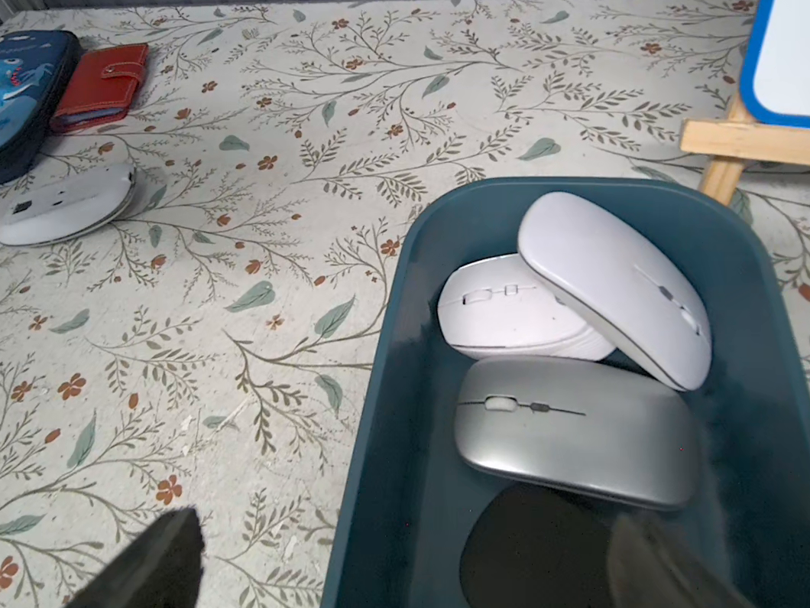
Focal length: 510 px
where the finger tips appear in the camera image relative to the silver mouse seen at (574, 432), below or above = Below
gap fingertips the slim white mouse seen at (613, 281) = 18 cm
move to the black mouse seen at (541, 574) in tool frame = Right 5 cm, down 12 cm and forward 7 cm
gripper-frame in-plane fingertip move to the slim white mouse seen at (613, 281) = Right 9 cm and down 3 cm
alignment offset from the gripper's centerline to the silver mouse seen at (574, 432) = Right 7 cm and down 9 cm
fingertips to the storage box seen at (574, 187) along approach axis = 19 cm
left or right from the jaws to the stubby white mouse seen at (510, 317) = Right
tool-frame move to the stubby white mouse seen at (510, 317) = Right 5 cm, down 6 cm and forward 16 cm
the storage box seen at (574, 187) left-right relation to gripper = Right
